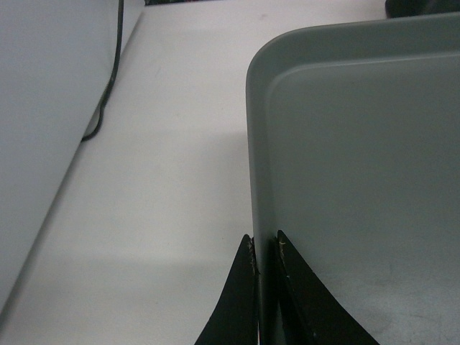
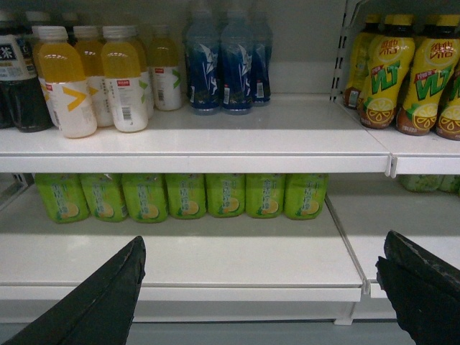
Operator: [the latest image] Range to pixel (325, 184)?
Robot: roughly 0.715 meters
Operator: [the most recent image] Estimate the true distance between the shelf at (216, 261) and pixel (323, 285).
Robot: roughly 0.230 meters
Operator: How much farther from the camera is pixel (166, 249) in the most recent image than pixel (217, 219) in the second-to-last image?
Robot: 0.462 meters
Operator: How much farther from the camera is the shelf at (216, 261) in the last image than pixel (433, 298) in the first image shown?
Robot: 0.545 meters
